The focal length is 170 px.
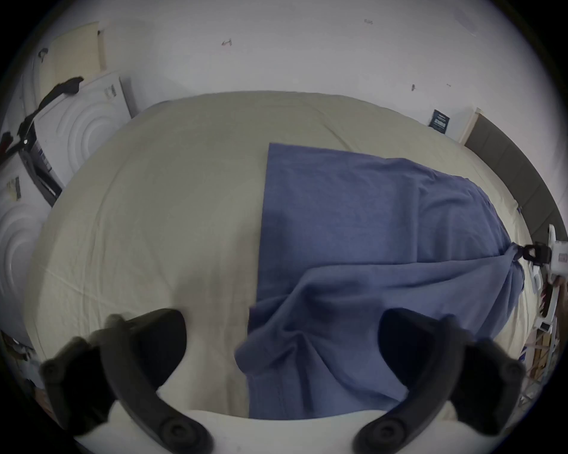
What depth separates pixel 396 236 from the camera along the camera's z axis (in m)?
0.196

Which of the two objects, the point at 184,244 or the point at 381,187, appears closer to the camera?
the point at 184,244

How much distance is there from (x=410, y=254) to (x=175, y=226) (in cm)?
28.6

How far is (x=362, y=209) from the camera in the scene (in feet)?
0.689

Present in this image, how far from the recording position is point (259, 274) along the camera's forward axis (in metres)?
0.143

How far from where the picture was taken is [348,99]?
64.9 centimetres

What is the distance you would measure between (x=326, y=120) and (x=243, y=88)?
1.686ft

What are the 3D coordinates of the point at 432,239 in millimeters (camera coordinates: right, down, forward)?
(231, 20, 198)

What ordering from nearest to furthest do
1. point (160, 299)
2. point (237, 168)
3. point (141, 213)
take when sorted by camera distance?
point (160, 299)
point (141, 213)
point (237, 168)

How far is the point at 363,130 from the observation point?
0.470m

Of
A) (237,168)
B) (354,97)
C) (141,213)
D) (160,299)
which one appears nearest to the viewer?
(160,299)

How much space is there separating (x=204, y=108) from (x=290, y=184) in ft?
1.748

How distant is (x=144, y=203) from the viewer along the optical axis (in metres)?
0.172

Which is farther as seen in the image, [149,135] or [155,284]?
[149,135]

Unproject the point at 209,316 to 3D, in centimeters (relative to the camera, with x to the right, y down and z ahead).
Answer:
(-5.9, 7.1, 11.4)

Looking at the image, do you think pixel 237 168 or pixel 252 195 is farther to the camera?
pixel 237 168

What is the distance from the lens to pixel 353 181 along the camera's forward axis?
9.46 inches

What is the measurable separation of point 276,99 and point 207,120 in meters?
0.363

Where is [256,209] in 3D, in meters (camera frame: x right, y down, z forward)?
(-0.030, -0.019, 0.185)

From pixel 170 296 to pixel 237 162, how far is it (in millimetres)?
203

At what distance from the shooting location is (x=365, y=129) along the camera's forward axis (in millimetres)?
481

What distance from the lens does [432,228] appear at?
0.209m

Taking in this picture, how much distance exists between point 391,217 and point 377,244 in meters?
0.054
